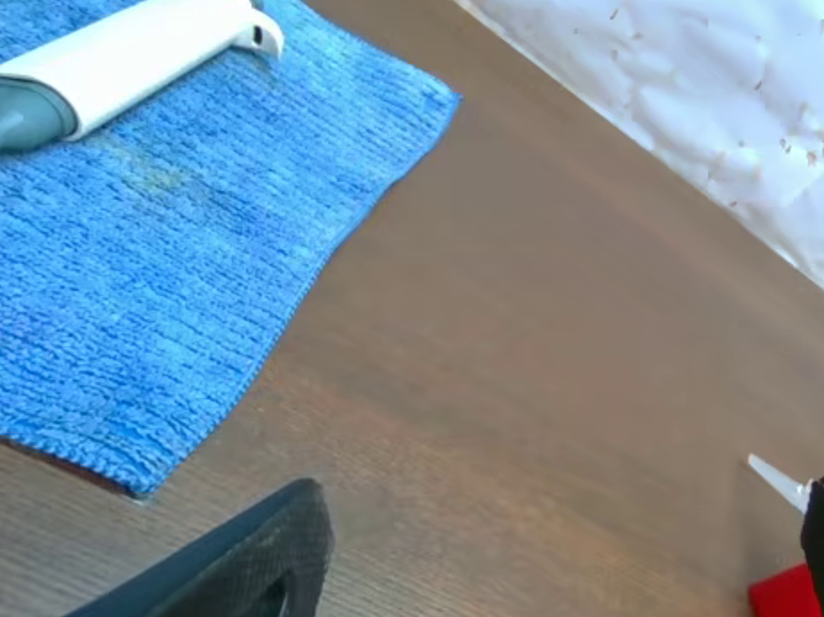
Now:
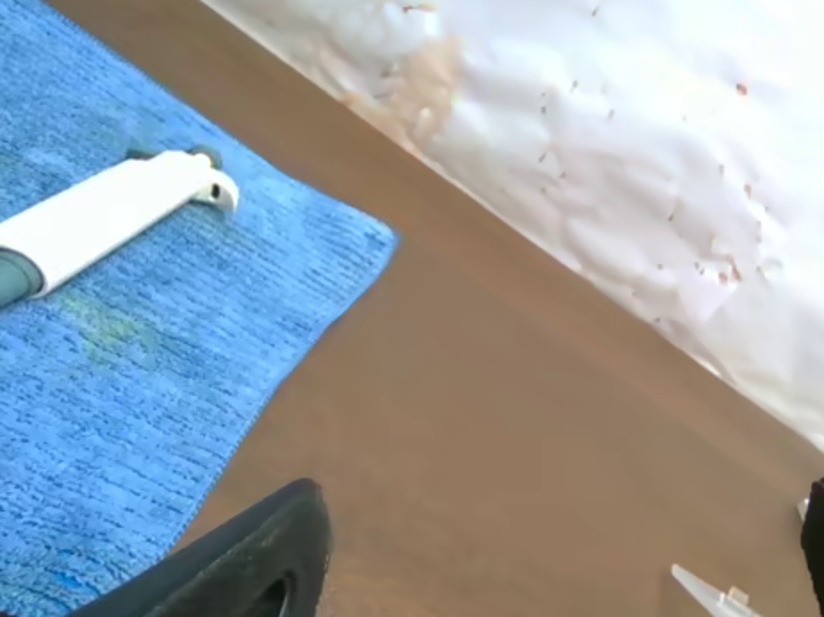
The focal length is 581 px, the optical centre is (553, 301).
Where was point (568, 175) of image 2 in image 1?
[642, 35]
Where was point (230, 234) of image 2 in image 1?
[277, 86]
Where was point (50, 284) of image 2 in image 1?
[85, 125]
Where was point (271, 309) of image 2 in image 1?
[325, 168]
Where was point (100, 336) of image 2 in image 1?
[145, 185]
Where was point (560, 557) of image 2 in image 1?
[634, 439]
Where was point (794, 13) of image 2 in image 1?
out of view
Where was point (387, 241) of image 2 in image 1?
[446, 102]
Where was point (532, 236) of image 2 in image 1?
[600, 108]
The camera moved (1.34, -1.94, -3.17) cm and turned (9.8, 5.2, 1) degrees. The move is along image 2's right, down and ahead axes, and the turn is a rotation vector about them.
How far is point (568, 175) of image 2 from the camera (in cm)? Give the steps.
Match in image 1: (642, 35)
Lens distortion: small
With the camera's turn undone = (642, 35) rotated by (-9.8, -5.2, -1) degrees = (581, 148)
Shift in y = 148 - 175 = -27 px
Pixels from centre = 148 - 301 = -153 px
Depth = (focal length * move down - pixels from centre * move ahead) / shift = (581 * (-1.94) - (-153) * (-3.17)) / (-27) = (-1127.14 - 485.01) / (-27) = -1612.15 / (-27) = 59.7 cm
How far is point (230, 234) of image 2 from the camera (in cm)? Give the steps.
Match in image 1: (277, 86)
Lens distortion: small
With the camera's turn undone = (277, 86) rotated by (-9.8, -5.2, -1) degrees = (221, 191)
Shift in y = 191 - 234 = -43 px
Pixels from centre = 191 - 301 = -110 px
Depth = (focal length * move down - pixels from centre * move ahead) / shift = (581 * (-1.94) - (-110) * (-3.17)) / (-43) = (-1127.14 - 348.7) / (-43) = -1475.84 / (-43) = 34.3 cm
